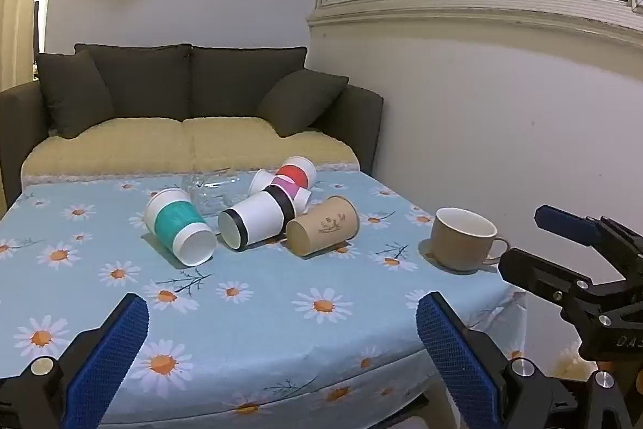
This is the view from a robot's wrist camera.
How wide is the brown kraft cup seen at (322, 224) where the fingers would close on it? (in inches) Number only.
2.4
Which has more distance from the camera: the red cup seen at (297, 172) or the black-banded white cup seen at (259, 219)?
red cup
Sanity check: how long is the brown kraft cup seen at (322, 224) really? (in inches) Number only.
4.3
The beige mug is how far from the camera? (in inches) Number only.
16.3
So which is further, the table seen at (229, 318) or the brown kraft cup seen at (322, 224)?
brown kraft cup
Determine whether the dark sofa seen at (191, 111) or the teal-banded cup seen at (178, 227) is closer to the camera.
teal-banded cup
